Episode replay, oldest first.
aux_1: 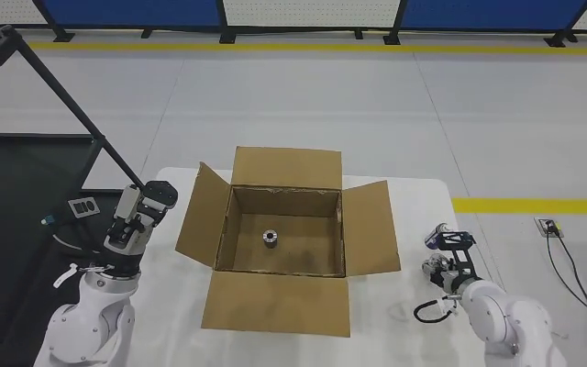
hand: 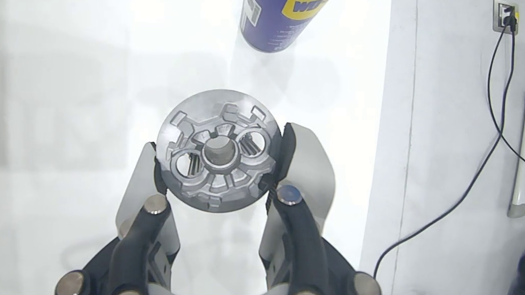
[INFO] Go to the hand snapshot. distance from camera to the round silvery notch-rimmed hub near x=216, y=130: 10.2 cm.
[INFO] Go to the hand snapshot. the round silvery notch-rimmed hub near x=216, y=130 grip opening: 5.2 cm.
